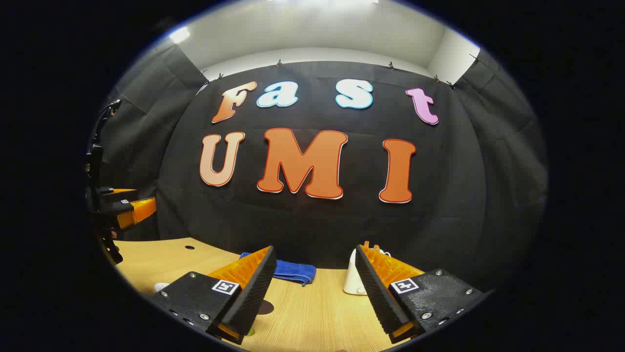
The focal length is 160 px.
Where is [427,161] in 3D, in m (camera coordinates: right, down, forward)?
(0.488, -0.092, 0.543)

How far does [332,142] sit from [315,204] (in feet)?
0.889

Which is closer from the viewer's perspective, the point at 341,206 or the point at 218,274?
the point at 218,274

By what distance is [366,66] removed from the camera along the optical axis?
66.3cm

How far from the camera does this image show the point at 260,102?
0.667 m

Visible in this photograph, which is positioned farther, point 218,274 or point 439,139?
point 439,139

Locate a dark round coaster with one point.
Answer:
(265,307)

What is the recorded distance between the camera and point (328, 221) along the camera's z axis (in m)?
0.551

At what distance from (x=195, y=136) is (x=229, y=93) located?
35.9cm

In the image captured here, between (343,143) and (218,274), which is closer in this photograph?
(218,274)

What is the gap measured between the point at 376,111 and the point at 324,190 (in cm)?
46.5

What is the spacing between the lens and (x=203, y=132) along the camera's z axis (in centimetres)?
66.8

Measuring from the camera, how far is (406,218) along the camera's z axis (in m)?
0.522

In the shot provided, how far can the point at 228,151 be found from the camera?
622 millimetres

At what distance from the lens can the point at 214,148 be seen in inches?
25.26

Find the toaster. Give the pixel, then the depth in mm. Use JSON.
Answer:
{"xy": [352, 279], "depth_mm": 355}

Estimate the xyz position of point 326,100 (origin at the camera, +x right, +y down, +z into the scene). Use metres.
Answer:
(0.059, -0.412, 0.630)

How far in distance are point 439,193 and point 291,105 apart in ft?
2.652

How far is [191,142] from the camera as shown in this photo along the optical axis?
2.177 ft
